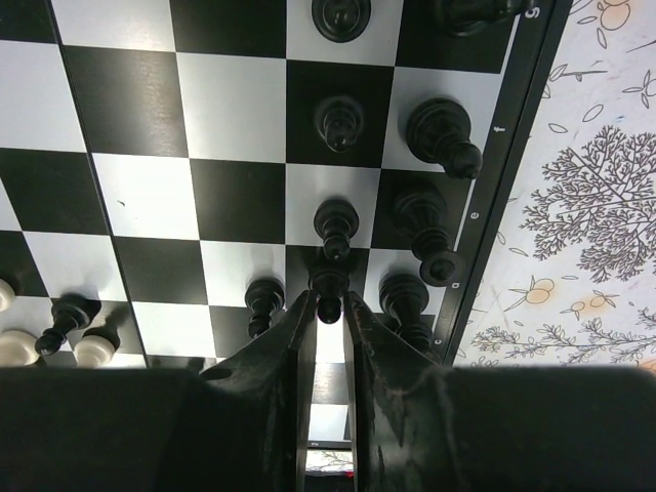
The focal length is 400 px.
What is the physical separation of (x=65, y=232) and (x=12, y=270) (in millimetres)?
32

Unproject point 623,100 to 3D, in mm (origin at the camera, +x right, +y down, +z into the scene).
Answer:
(102, -52, 139)

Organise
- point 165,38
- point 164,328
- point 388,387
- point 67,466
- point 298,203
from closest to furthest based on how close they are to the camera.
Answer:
point 67,466, point 388,387, point 165,38, point 298,203, point 164,328

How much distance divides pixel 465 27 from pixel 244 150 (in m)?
0.073

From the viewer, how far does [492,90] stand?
0.120m

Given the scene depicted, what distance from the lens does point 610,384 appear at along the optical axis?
0.033 m

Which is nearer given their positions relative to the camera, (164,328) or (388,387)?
(388,387)

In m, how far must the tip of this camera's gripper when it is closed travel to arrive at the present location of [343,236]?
0.031

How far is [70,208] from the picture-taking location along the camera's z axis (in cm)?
14.0

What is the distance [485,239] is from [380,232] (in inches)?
1.55

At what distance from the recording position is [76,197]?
5.43 inches

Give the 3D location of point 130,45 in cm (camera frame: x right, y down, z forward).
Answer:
(-5.7, -5.8, 11.3)

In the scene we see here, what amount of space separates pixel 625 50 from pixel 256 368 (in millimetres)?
151

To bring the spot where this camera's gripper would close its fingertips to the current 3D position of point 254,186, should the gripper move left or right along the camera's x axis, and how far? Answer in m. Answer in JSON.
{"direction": "left", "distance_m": 0.025}

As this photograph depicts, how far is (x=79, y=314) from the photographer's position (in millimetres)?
159

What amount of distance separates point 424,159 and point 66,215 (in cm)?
12.6

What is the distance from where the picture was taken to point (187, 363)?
184 mm

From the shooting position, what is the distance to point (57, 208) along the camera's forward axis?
0.140 meters

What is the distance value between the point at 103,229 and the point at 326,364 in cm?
10.9

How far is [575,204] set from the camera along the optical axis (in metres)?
0.161

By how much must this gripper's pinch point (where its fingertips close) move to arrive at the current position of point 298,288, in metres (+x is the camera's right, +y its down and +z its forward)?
(-0.012, -0.004, 0.011)

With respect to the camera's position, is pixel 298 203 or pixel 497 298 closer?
pixel 298 203

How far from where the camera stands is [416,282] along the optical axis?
155mm

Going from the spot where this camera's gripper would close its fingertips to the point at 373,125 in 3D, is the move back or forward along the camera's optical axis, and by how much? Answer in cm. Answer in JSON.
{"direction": "back", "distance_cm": 2.3}

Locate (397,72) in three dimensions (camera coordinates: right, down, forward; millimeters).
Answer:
(19, -52, 117)

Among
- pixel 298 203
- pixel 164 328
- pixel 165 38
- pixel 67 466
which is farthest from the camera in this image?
pixel 164 328

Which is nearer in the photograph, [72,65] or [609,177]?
[72,65]
